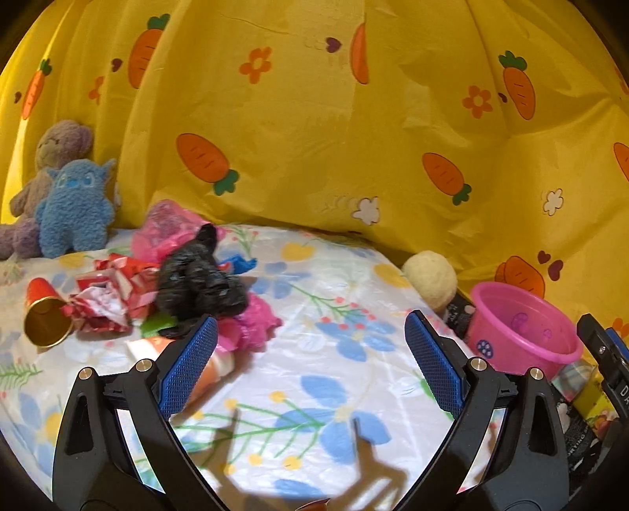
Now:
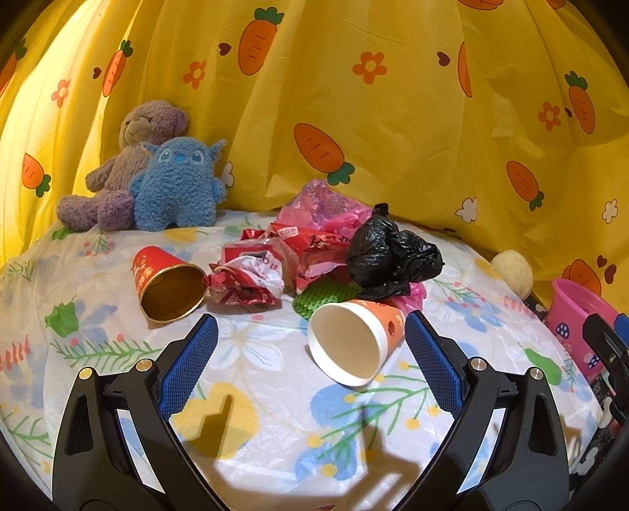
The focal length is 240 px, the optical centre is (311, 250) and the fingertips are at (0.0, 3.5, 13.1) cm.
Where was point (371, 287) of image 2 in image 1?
[179, 322]
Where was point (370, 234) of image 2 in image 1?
[165, 267]
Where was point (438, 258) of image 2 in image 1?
[235, 292]
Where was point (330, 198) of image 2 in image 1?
[169, 220]
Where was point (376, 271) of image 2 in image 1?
[175, 306]
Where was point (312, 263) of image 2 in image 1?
[143, 292]
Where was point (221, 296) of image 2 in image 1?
[80, 324]
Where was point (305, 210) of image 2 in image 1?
[145, 236]
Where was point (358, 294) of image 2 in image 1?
[161, 330]
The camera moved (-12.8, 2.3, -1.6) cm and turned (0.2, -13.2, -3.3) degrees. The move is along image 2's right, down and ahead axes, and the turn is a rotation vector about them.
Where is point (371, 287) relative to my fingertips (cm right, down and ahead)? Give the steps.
Same point in image 1: (179, 322)
Lens distortion: too large to triangulate
Depth by eye: about 21.5 cm
Right of the camera: about 5.6 cm
Down from the camera: about 3.5 cm
From the fingertips = (right, down, depth) - fingertips = (5.6, 3.5, 21.5) - (0.0, 3.5, 13.1) = (5.6, 0.0, 8.4) cm
Between the fingers? no
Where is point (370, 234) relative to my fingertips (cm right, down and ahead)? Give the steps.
Same point in image 1: (165, 267)
Lens distortion: too large to triangulate
Depth by eye: about 21.0 cm
Right of the camera: about 5.3 cm
Down from the camera: about -1.5 cm
From the fingertips = (right, down, depth) - fingertips = (5.3, -1.5, 21.0) - (0.0, 3.5, 13.1) = (5.3, -5.0, 7.9) cm
Between the fingers? no
